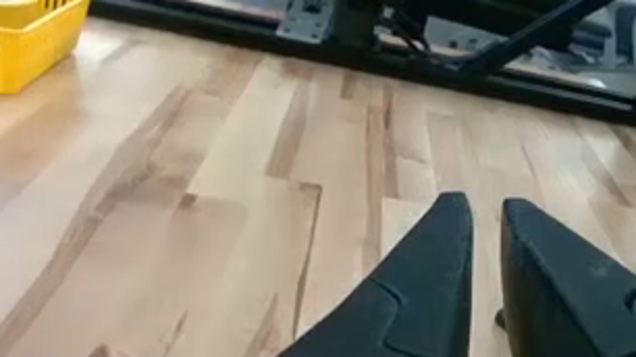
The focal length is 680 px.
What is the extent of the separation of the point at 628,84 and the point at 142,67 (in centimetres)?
54.4

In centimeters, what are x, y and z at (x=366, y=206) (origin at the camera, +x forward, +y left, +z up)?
(48.3, -3.6, -1.9)

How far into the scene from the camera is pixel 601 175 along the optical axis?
22.77 inches

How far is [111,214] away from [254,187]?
0.312 feet

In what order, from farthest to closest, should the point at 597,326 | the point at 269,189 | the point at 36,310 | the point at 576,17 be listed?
1. the point at 576,17
2. the point at 269,189
3. the point at 36,310
4. the point at 597,326

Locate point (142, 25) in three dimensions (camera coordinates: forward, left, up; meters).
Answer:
(0.709, 0.176, 0.157)

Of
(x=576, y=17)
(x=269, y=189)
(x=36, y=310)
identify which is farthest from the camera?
(x=576, y=17)

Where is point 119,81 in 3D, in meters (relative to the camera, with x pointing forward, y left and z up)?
(0.578, 0.160, 0.081)

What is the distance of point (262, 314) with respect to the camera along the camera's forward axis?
0.375 meters

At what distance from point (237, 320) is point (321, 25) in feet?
1.465

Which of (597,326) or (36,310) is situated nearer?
(597,326)

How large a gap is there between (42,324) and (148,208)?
0.109 metres

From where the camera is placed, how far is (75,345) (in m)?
0.337

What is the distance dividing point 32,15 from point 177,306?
34.4cm

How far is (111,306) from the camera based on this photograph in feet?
1.196

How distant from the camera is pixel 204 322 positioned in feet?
1.192

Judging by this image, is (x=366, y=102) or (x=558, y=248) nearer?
(x=558, y=248)

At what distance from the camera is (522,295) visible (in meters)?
0.087

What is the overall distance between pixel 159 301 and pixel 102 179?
0.121 m

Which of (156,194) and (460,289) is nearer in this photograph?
(460,289)

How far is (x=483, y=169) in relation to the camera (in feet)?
1.815

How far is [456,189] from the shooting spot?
0.520m

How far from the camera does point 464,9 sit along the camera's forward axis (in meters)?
0.817
